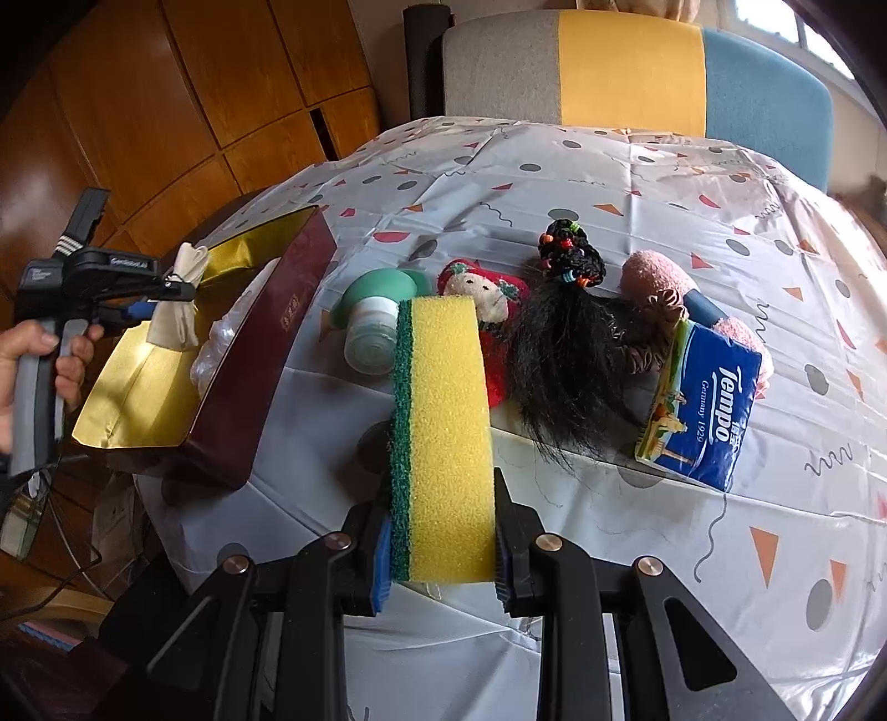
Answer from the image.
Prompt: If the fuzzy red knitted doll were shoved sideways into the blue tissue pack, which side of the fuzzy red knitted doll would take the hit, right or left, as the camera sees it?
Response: right

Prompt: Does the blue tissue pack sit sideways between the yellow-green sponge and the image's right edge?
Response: yes

